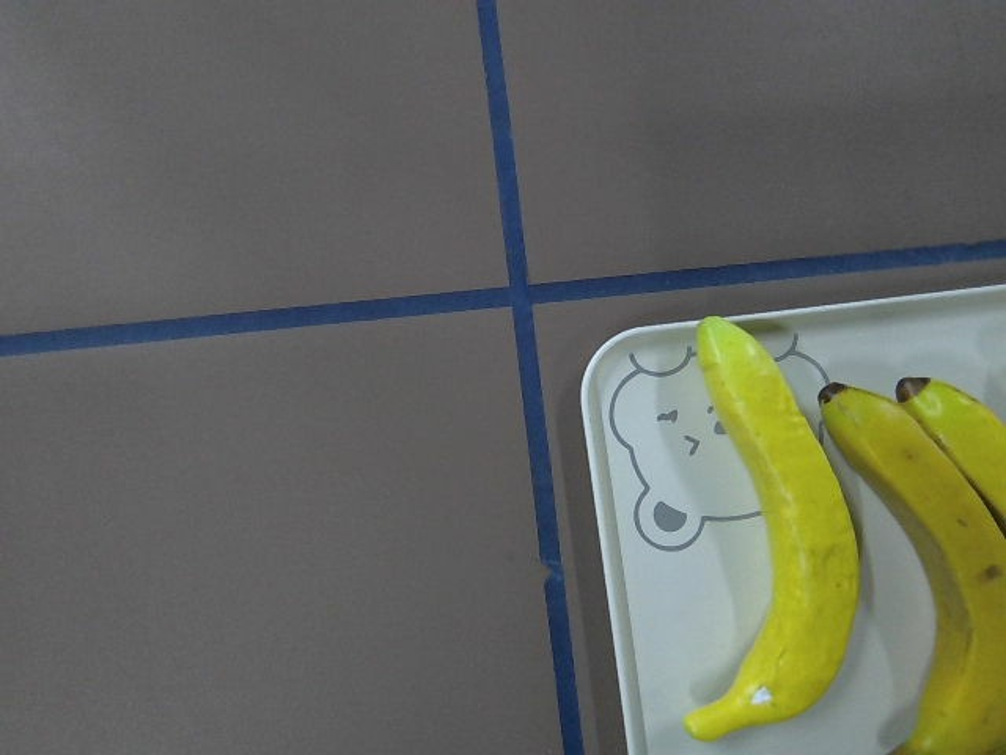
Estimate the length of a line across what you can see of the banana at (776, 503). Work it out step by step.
Actual size ≈ 16.2 cm
Opposite edges: (769, 723), (781, 373)
Size in pixels = √((781 - 769)² + (723 - 373)²) = 350 px
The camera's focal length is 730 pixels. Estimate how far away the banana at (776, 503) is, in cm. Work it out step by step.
Distance from the camera = focal length × actual size / size in pixels = 730 × 16.2 / 350 = 33.8 cm
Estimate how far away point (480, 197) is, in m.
0.36
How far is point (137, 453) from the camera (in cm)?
34.7
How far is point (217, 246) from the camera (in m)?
0.35
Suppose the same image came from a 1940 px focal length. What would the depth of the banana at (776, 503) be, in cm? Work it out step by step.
Distance from the camera = focal length × actual size / size in pixels = 1940 × 16.2 / 350 = 89.8 cm
